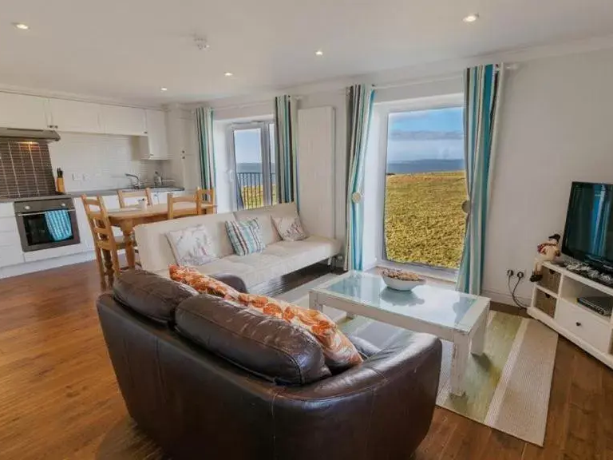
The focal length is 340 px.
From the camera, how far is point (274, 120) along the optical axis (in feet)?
15.1

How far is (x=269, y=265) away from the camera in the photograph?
3.27 m

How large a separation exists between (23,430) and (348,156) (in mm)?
3483

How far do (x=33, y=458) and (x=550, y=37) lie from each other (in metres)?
4.15

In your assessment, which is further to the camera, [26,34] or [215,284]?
[26,34]

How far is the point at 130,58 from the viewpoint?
316 cm

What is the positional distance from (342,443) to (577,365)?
2.15 m

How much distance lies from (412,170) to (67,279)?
4.32 m

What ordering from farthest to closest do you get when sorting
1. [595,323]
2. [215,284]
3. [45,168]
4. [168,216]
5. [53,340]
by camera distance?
1. [45,168]
2. [168,216]
3. [53,340]
4. [595,323]
5. [215,284]

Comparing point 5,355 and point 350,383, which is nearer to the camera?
point 350,383

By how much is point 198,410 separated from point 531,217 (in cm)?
310

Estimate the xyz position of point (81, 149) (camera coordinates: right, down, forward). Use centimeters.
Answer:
(-336, -120, 527)

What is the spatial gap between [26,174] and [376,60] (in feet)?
15.7

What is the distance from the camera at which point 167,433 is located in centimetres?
148

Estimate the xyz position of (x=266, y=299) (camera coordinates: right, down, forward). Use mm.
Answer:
(-178, 315, 1566)

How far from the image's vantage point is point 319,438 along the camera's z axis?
0.96 m

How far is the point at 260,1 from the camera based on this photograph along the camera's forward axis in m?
2.02

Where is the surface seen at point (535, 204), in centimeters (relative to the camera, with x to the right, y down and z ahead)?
(205, -23, 297)

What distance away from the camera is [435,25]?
7.74 feet

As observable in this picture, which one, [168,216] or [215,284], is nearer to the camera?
[215,284]

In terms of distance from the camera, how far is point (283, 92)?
4.49 metres

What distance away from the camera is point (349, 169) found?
4.00 meters

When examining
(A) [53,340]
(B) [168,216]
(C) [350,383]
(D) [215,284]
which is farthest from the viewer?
(B) [168,216]
